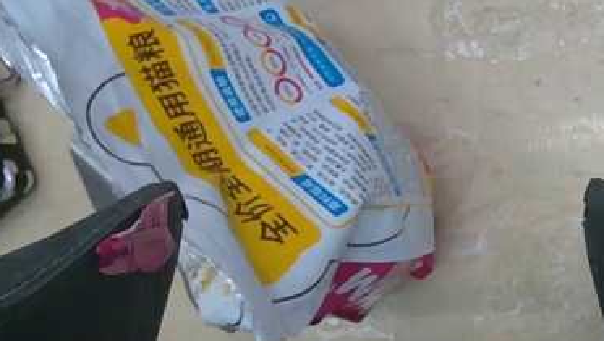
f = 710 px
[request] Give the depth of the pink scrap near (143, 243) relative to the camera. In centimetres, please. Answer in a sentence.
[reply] It's roughly 12.9 centimeters from the lens.
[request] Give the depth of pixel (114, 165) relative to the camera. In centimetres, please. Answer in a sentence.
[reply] It's roughly 31.8 centimeters from the lens.
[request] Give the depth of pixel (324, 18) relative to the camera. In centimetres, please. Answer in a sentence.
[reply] It's roughly 57.4 centimeters from the lens.
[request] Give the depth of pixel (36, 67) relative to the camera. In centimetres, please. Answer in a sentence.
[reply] It's roughly 33.3 centimeters from the lens.
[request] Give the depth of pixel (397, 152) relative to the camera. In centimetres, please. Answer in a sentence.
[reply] It's roughly 42.1 centimeters from the lens.
